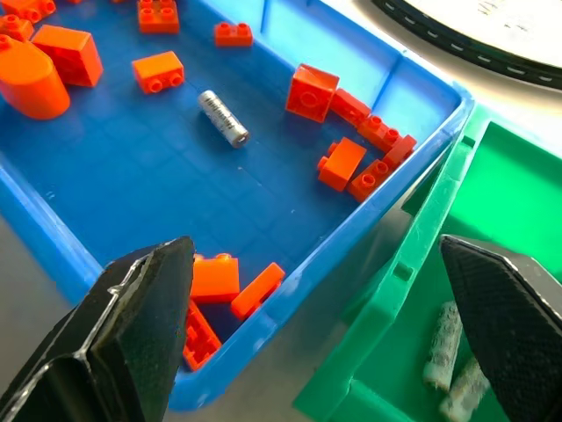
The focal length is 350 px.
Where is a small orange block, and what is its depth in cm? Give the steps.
Pixel: (260, 289)
Edges: (234, 314), (281, 268)
Size in pixels = √((281 - 234)² + (314 - 268)²) = 66 px
Actual size ≈ 3.4 cm
Distance from the camera = focal length × actual size / size in pixels = 350 × 3.4 / 66 = 18.0 cm
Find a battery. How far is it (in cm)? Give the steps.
Pixel: (217, 112)
Edges: (201, 94), (244, 144)
Size in pixels = √((244 - 201)² + (144 - 94)²) = 66 px
Actual size ≈ 4.7 cm
Distance from the camera = focal length × actual size / size in pixels = 350 × 4.7 / 66 = 24.9 cm
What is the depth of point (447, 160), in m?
0.170
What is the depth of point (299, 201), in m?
0.225
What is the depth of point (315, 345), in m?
0.182
